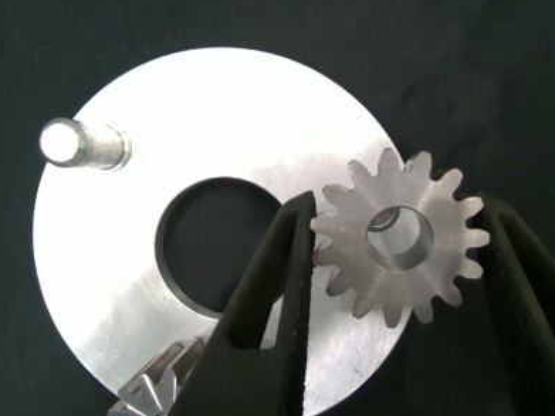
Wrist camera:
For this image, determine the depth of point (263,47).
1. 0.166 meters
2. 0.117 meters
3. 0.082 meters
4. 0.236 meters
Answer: 1
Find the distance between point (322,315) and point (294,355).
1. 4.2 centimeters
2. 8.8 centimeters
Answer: 2
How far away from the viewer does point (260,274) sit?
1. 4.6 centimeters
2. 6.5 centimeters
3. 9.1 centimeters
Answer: 3
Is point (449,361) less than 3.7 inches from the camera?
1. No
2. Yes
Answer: 1
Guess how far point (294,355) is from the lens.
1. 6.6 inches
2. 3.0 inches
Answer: 2
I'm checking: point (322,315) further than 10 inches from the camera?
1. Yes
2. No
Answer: 2
